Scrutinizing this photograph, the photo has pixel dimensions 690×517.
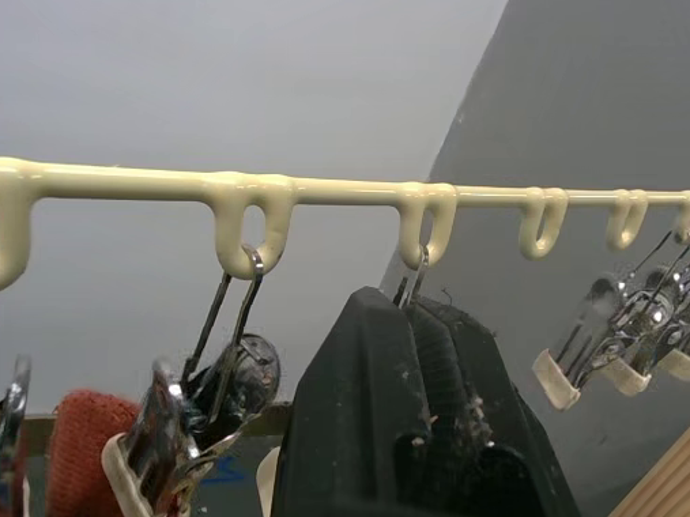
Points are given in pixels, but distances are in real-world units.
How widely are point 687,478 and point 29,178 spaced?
537 mm

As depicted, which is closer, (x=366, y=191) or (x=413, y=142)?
(x=366, y=191)

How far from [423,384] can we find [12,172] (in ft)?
0.233

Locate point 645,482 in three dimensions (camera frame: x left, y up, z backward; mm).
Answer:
(-289, -215, -503)

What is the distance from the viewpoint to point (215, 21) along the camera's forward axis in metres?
0.751

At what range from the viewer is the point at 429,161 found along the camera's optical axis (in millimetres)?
1027

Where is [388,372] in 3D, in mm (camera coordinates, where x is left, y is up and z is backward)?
(-6, -15, -71)

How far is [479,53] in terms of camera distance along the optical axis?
95.2 centimetres

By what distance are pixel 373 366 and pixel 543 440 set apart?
0.99 inches

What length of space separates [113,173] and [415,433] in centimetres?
6.8

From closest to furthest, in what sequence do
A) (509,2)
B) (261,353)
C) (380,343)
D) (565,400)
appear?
(380,343) < (261,353) < (565,400) < (509,2)

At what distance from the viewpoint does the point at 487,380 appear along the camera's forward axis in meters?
0.074

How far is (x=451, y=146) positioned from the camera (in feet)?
3.345

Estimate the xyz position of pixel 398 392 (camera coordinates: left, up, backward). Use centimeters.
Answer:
(-0.7, -1.7, -6.8)

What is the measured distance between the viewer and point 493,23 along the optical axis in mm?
933

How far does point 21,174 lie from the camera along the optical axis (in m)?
0.086

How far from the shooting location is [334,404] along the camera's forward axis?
67 millimetres

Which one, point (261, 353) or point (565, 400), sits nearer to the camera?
point (261, 353)

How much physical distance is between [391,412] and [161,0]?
781 millimetres

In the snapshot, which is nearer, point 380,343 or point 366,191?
point 380,343

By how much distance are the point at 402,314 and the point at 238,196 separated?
0.123 ft

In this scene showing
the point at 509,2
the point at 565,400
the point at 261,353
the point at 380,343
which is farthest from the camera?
the point at 509,2

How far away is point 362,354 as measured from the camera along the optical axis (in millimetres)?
74
